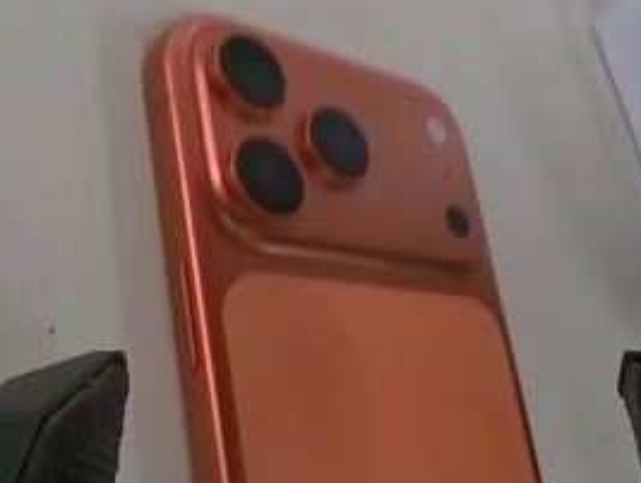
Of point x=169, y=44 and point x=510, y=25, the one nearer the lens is point x=169, y=44.
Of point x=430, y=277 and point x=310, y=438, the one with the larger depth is point x=430, y=277.
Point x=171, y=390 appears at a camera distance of 14.0 cm.
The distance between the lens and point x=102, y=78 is 15.4 cm.
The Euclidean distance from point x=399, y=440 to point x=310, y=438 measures 2.1 cm.
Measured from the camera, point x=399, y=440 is 15.9 cm away.
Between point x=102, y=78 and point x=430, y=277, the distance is 7.1 cm.
